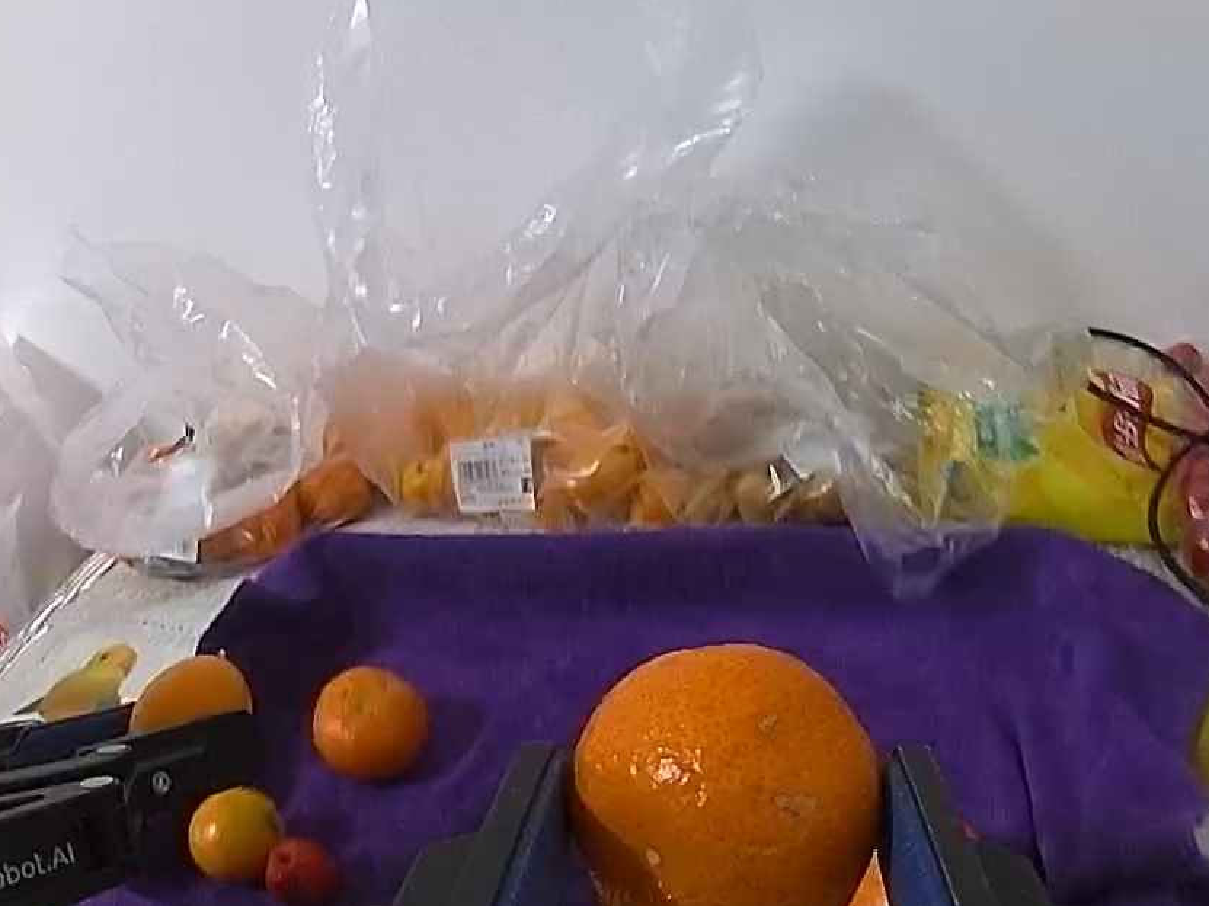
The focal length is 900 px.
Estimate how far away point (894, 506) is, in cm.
33.3
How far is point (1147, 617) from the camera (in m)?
0.296
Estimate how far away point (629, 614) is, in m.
0.363
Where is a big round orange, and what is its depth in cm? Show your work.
Pixel: (725, 803)
Edges: (575, 832), (879, 800)
Span in the image = √((879 − 575)² + (832 − 800)²) = 306 px
Real span ≈ 3.8 cm
Distance = focal length × real span ÷ span in the image = 900 × 3.8 ÷ 306 = 11.2 cm
